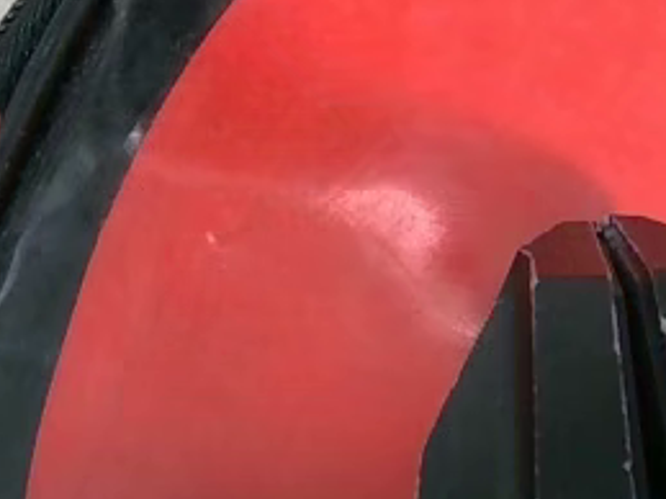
more distant of the spot at (628, 258) / the spot at (471, 153) ... the spot at (471, 153)
more distant of the spot at (662, 492) / the spot at (623, 222) ... the spot at (623, 222)
the spot at (662, 492) to the spot at (471, 153) straight line ... 51 millimetres
Euclidean distance the spot at (45, 29) to the spot at (628, 258) ... 58 millimetres
camera-to-spot at (304, 340) distance ... 101 millimetres
the spot at (45, 29) depth (from camera) ... 99 millimetres
